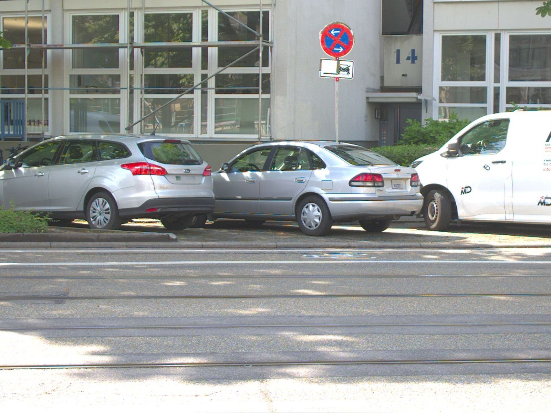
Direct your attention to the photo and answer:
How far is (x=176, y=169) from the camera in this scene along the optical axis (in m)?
17.1

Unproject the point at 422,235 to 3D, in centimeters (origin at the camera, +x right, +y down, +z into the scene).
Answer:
(228, 45, 1830)

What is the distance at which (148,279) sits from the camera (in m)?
11.9

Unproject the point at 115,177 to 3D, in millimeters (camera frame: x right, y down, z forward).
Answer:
(-2333, -420, 17220)

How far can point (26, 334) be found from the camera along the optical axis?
8725 millimetres

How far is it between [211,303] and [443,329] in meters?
2.25

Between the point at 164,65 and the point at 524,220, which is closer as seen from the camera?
the point at 524,220

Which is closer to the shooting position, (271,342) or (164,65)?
(271,342)

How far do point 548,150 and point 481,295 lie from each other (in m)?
7.11

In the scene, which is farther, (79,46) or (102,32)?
(102,32)

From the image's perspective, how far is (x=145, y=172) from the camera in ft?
55.8

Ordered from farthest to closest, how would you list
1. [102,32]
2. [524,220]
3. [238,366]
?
[102,32] → [524,220] → [238,366]

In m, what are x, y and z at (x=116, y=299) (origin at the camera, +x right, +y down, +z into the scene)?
(-1.42, 0.82, 10.57)

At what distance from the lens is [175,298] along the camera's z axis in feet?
35.2

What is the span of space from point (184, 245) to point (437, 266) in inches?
157

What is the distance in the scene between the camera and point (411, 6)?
35881 mm

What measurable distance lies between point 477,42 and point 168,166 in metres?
20.7

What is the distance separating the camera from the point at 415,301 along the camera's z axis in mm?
10612

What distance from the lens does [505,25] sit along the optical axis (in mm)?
30835

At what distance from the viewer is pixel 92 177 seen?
57.2 feet

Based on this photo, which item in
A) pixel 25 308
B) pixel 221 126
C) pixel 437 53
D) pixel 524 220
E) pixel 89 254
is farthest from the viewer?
pixel 437 53

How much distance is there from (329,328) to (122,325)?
161 centimetres

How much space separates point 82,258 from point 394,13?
77.4ft
